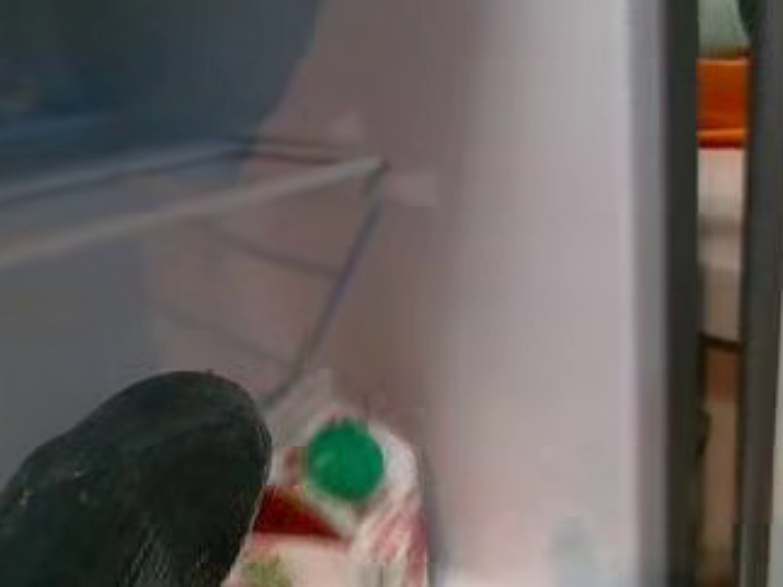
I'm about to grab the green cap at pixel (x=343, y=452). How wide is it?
~1.2 in
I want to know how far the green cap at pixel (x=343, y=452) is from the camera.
~14.1 in
